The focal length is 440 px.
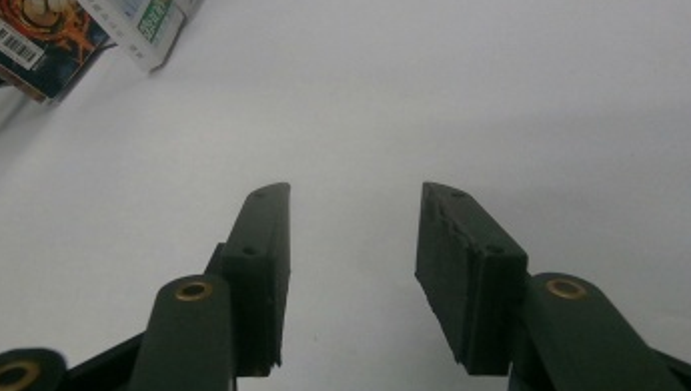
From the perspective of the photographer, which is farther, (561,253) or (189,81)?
(189,81)

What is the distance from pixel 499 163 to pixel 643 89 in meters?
0.05

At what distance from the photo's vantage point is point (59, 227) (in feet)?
0.78

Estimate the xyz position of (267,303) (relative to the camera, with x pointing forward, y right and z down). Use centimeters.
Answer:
(7.5, -1.4, 1.9)

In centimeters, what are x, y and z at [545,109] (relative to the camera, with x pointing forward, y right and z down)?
(15.0, 6.7, -2.9)

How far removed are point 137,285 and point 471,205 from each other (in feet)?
0.51

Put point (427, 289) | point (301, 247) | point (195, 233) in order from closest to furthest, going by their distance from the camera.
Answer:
point (427, 289) < point (301, 247) < point (195, 233)

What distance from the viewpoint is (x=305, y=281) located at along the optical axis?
0.15 m

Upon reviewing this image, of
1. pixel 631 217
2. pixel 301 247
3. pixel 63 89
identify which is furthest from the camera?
pixel 63 89

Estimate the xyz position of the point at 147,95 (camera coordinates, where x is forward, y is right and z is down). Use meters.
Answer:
(0.279, -0.132, -0.067)

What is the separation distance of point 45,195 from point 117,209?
8.3 cm

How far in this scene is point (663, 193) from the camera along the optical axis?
12.1cm

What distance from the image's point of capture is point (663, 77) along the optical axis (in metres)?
0.14

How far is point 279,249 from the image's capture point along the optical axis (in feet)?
0.27

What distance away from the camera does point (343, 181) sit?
0.556 ft

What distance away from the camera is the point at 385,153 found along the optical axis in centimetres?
16.8

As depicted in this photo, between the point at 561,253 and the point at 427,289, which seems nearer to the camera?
the point at 427,289

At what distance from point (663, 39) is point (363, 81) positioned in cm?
10.7

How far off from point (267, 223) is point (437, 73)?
0.12m

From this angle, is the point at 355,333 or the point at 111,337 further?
the point at 111,337

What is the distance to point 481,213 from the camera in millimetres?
88

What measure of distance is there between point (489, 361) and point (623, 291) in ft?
0.18

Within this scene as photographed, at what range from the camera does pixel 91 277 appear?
202mm
